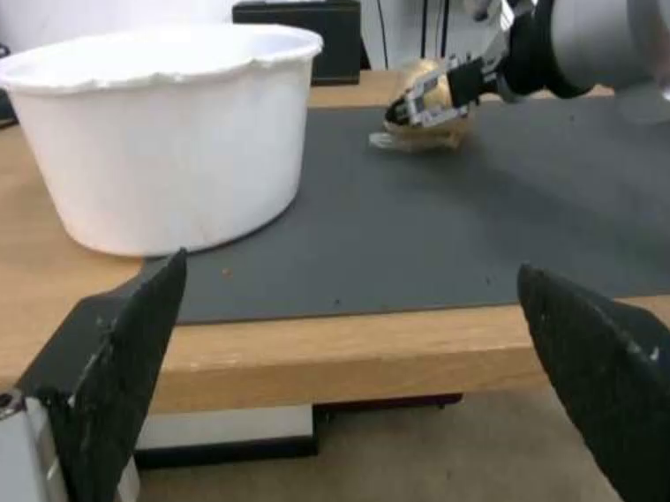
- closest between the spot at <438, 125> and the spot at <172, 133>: the spot at <172, 133>
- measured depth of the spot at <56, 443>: 73 millimeters
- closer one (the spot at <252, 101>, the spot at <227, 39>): the spot at <252, 101>
